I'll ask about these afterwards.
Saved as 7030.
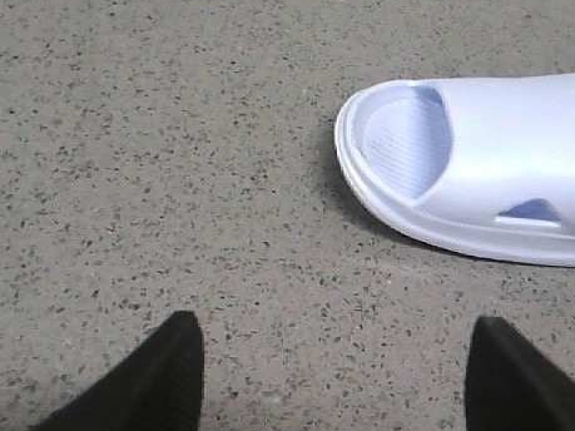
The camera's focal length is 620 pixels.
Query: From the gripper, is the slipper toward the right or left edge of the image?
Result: right
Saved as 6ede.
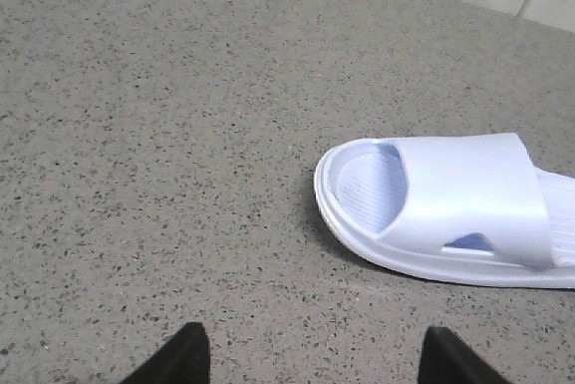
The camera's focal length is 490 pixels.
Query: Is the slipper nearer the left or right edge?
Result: right
